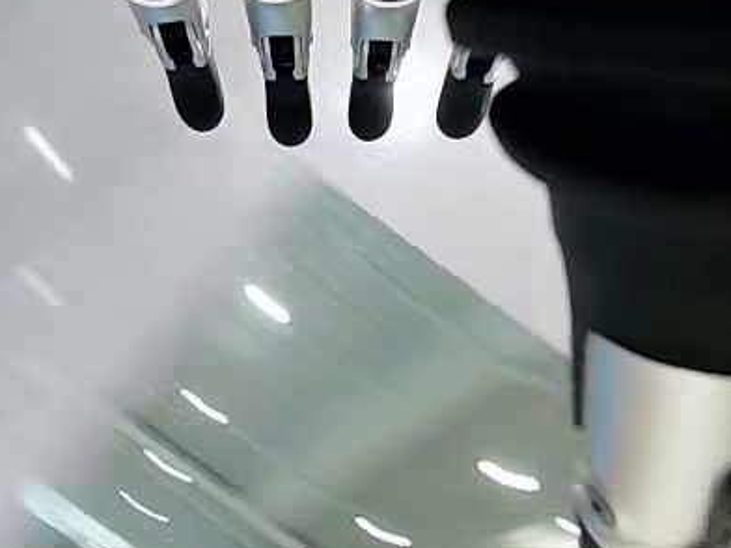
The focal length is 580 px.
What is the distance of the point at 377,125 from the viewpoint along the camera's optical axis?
204mm

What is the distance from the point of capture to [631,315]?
0.327ft

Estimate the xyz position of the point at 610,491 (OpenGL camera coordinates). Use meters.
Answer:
(0.057, -0.051, -0.140)

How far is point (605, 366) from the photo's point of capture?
11.2 centimetres

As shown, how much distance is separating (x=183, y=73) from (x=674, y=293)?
127 millimetres

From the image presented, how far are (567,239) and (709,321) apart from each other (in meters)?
0.027

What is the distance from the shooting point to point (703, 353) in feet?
0.319

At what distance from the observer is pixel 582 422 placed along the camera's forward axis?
5.35 inches

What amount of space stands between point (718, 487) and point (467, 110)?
134 millimetres

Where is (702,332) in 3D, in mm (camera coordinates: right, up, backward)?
(54, -9, -94)

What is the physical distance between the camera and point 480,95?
0.194m

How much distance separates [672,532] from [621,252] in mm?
101

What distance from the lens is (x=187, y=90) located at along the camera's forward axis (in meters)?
0.159

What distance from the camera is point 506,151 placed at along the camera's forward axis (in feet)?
0.279

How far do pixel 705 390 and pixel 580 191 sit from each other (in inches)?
2.38

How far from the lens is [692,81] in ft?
0.163

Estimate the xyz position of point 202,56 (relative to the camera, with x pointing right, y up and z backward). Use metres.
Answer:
(-0.042, 0.056, -0.147)

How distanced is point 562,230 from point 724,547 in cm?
10.3
